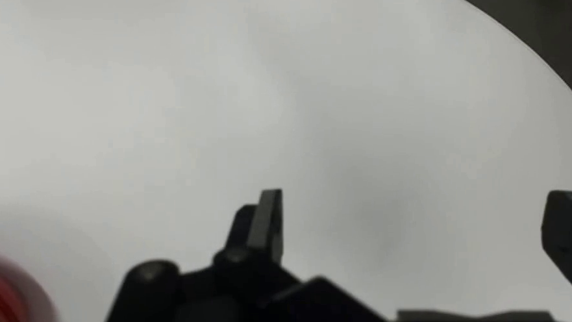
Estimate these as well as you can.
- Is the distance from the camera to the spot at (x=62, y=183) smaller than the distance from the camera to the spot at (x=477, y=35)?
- no
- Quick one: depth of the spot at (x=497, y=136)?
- About 16.2 in.
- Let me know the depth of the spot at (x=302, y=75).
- Depth: 16.5 in.
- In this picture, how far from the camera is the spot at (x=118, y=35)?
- Close to 16.8 in.
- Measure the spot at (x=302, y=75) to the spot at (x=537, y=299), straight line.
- Looks like 12.4 in.
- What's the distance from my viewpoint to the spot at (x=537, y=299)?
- The spot at (x=537, y=299) sits about 17.7 in away.
